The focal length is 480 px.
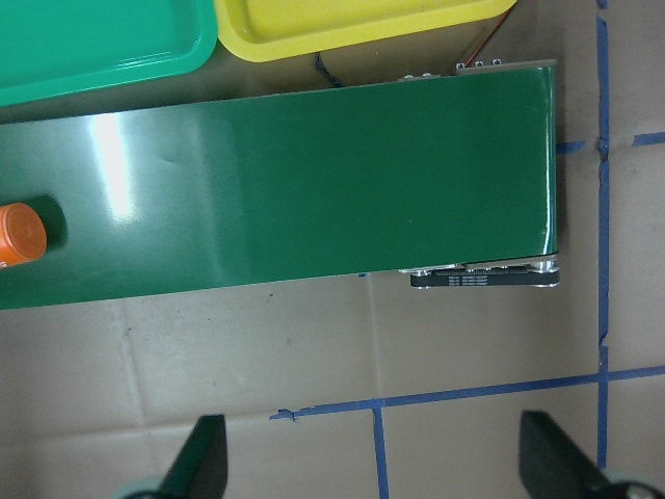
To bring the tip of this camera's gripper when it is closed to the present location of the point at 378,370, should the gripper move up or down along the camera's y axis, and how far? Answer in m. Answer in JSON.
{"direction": "down", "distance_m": 0.068}

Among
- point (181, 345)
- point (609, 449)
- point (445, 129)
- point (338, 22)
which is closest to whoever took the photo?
point (445, 129)

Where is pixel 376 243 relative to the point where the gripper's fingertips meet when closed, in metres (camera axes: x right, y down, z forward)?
(0.020, -0.062, 0.234)

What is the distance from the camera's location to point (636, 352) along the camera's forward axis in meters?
0.496

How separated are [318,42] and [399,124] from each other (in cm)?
10.4

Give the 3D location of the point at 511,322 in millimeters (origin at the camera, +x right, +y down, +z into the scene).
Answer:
(175, 78, 485)

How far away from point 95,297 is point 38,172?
108 millimetres

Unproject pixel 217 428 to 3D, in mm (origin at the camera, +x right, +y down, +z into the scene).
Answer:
(-34, 51, 135)

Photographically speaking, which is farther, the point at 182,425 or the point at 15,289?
the point at 182,425

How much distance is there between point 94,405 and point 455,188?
42.1cm

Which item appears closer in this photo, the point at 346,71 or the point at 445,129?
the point at 445,129

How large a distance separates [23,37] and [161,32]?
122 millimetres

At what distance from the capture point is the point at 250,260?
1.291 feet

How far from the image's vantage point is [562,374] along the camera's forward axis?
0.499 meters

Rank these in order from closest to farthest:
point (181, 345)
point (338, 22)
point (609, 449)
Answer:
point (338, 22) < point (181, 345) < point (609, 449)

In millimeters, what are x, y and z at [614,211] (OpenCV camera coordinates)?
(267, -33, 464)

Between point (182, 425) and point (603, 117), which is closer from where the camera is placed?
point (603, 117)

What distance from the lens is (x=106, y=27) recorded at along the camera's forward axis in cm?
41.9

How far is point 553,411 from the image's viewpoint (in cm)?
50.7

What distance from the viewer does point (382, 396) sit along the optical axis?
0.499m

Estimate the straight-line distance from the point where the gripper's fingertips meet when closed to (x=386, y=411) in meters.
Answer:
0.363

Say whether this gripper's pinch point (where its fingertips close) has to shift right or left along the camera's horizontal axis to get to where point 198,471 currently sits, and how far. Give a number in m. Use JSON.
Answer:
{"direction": "left", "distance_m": 0.045}

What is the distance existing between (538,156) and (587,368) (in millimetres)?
251

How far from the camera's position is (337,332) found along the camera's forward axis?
0.483 m

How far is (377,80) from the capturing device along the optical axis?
0.437m

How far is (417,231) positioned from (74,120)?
282mm

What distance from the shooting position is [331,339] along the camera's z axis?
485 mm
